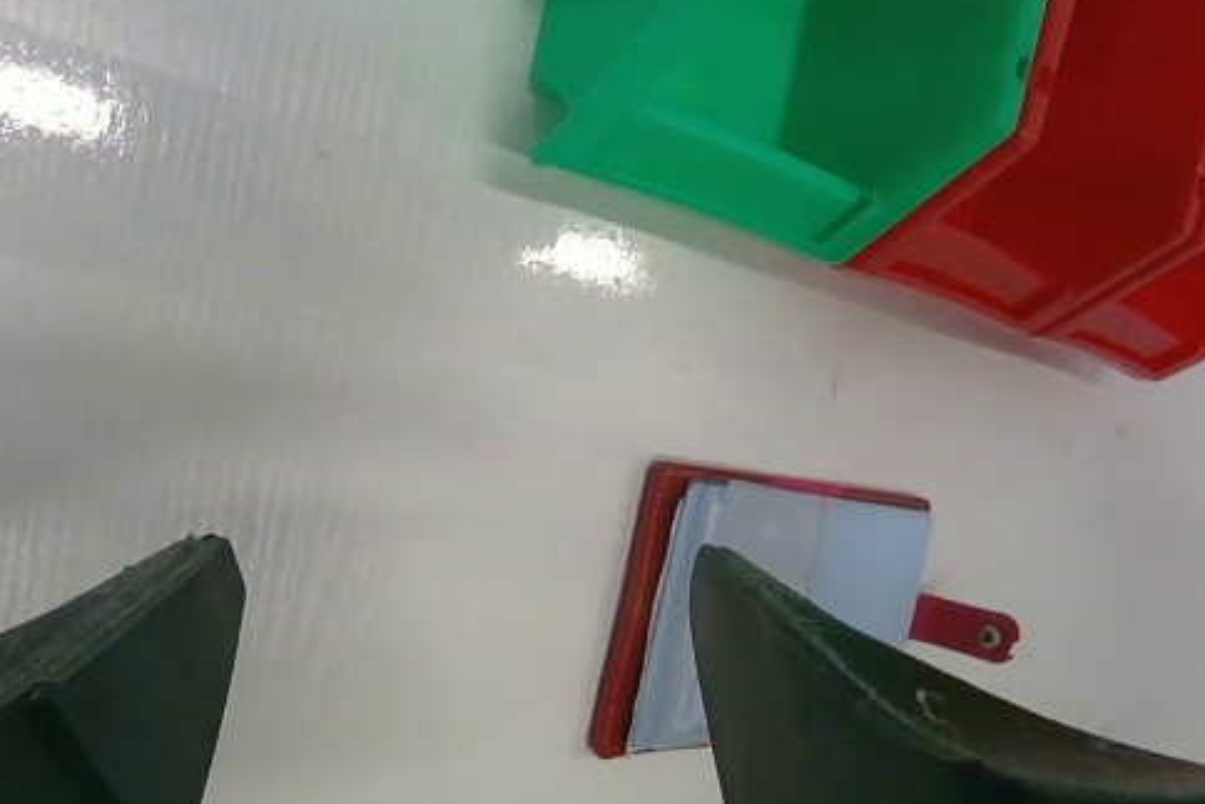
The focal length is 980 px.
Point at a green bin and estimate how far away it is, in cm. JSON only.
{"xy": [773, 56], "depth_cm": 31.6}
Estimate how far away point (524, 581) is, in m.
0.304
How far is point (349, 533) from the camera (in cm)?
26.8
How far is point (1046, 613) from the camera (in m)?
0.489
